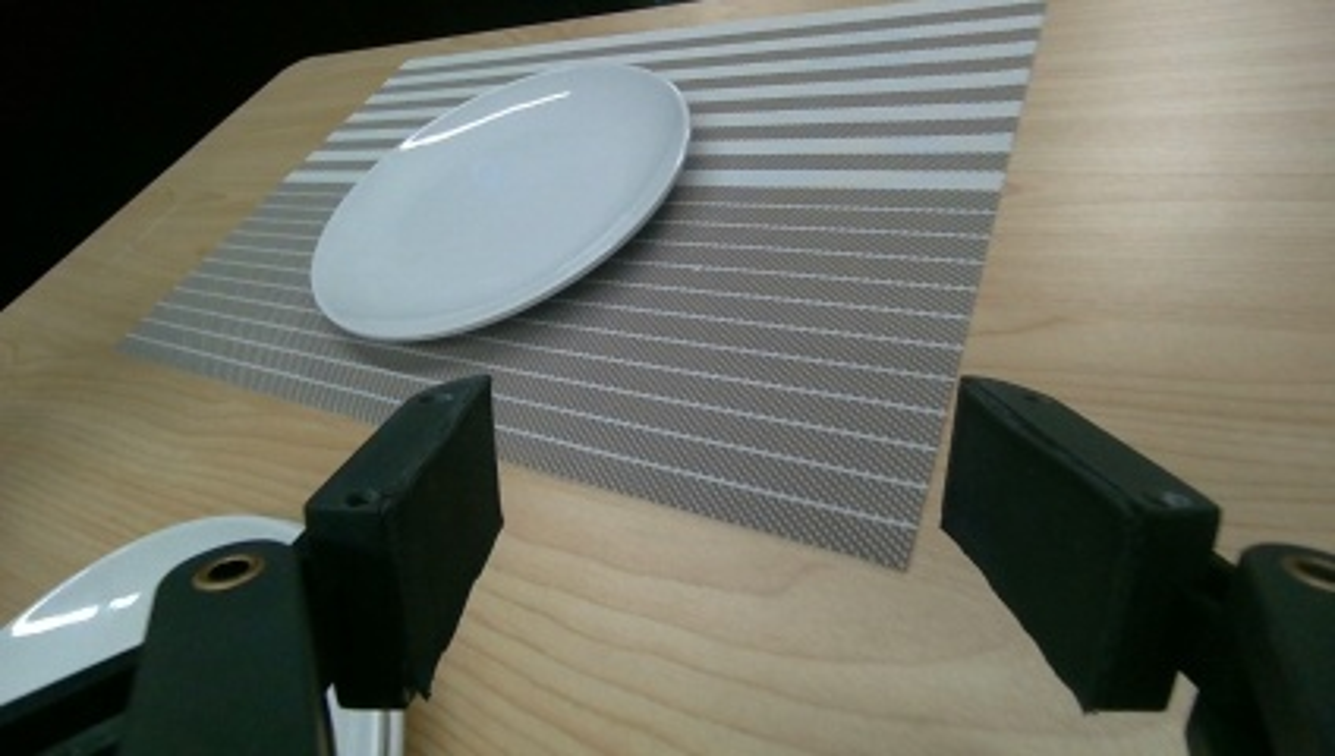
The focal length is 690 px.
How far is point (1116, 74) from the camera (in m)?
0.270
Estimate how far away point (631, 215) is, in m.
0.283
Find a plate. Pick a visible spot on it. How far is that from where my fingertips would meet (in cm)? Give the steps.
Where the fingertips would meet: pixel (720, 417), depth ~ 11.2 cm
Plate: pixel (489, 212), depth ~ 34.5 cm
Ahead = object depth - fingertip depth = 34.5 - 11.2 = 23.3 cm
Right of the fingertips ~ -9.8 cm
Down from the fingertips ~ -9.0 cm
Distance = sqrt(ahead**2 + right**2 + down**2) = sqrt(23.3**2 + (-9.8)**2 + (-9.0)**2) = 26.8 cm
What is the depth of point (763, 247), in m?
0.273
